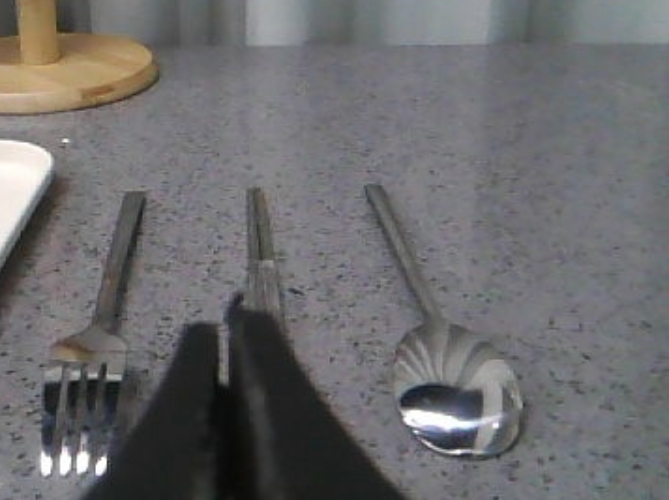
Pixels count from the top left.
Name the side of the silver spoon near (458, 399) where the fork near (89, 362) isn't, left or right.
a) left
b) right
b
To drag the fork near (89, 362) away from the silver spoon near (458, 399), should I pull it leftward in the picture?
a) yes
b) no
a
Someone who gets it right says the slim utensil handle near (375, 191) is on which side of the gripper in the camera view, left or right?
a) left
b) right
b
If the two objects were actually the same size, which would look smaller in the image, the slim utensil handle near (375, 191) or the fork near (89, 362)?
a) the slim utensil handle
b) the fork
a
